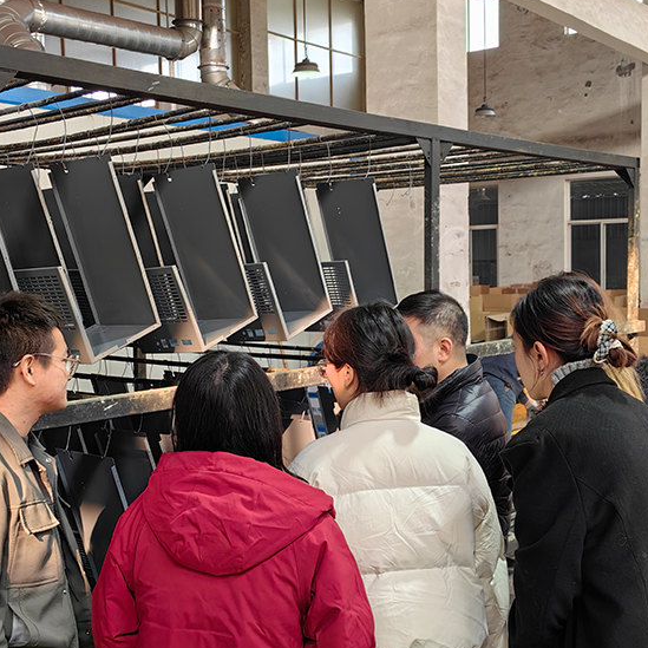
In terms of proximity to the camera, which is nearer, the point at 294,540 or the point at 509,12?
the point at 294,540

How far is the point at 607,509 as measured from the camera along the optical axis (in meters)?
1.52

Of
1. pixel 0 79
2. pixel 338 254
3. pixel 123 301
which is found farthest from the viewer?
pixel 338 254

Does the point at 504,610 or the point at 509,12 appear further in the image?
the point at 509,12

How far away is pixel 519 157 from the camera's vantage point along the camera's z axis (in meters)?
5.14

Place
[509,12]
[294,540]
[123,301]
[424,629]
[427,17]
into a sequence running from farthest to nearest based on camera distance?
[509,12] > [427,17] > [123,301] > [424,629] > [294,540]

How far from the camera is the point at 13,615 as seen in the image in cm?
179

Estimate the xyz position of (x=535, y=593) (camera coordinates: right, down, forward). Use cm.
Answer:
(41, 53, 157)

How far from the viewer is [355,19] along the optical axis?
1508cm

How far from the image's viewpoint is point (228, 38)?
12.5 m

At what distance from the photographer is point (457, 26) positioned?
282 inches

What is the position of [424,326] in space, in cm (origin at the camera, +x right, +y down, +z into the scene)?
(33, 1, 268)

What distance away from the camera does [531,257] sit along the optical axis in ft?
49.1

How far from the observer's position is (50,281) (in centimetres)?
264

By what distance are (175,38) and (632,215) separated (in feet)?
16.0

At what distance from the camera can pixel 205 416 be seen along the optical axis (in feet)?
4.86

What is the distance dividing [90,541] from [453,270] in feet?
16.4

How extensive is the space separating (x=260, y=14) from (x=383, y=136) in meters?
10.0

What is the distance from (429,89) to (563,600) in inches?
236

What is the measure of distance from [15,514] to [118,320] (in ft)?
3.73

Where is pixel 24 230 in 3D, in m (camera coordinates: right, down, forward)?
(-1.02, -0.32, 2.74)

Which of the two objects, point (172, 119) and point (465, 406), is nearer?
point (465, 406)

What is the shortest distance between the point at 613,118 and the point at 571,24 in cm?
505
